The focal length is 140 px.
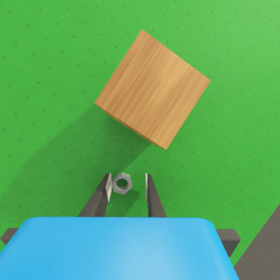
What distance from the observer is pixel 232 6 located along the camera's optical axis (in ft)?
0.418

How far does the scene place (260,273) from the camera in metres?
1.082

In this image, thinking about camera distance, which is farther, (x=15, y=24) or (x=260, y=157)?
(x=260, y=157)

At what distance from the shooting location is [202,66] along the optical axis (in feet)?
0.420

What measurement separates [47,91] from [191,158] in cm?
14.3

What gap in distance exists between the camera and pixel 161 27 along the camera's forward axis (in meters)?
0.123

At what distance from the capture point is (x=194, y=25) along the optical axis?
0.125 meters

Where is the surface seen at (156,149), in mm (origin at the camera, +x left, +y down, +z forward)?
(-15, 9, 128)

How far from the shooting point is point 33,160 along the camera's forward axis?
119 mm

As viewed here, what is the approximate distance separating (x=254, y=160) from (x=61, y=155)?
0.187 meters

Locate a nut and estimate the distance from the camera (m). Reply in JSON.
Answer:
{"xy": [120, 188], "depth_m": 0.123}

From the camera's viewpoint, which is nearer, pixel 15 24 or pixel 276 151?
pixel 15 24

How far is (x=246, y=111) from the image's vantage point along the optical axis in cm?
13.4

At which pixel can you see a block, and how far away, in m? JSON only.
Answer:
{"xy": [152, 91], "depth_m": 0.077}

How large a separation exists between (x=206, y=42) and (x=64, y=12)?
127mm

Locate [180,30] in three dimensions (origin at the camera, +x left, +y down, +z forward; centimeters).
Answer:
(-3.7, -10.1, 12.4)

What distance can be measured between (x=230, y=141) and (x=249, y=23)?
0.114 meters

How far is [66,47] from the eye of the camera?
117 millimetres
